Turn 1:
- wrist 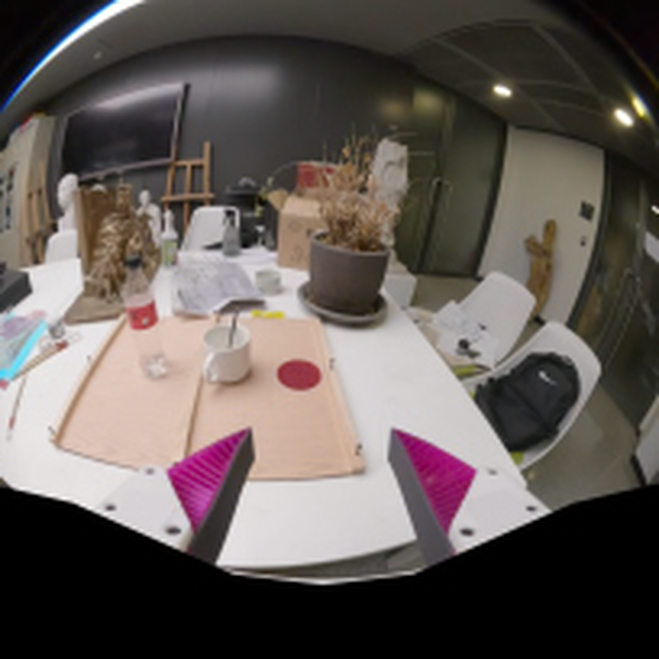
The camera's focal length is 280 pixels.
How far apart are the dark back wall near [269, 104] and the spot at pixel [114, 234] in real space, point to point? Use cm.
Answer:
216.6
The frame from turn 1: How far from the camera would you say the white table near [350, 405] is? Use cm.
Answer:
51.6
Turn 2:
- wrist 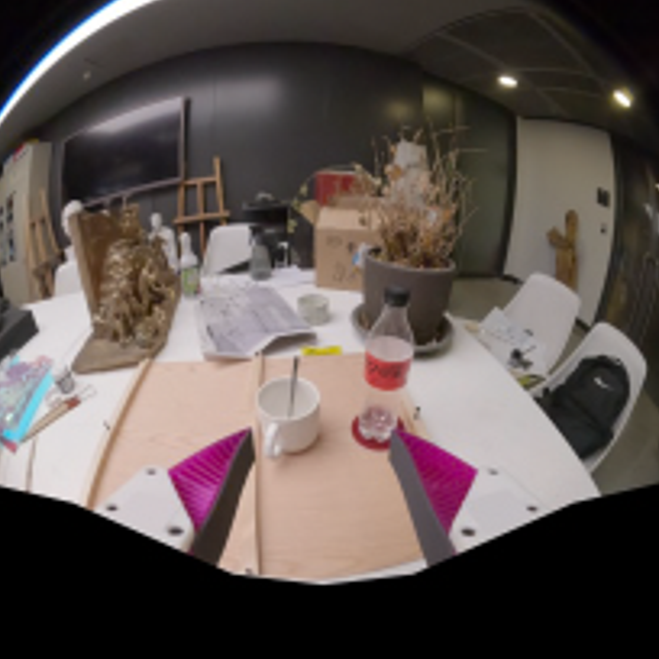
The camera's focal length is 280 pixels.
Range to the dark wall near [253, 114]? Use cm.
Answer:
186.8
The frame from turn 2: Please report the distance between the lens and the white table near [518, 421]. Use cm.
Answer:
43.7
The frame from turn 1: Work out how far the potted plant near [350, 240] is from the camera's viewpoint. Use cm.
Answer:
71.7
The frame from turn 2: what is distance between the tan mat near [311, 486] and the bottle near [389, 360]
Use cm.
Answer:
20.4
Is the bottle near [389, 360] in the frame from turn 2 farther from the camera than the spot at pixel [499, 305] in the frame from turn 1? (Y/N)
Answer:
N
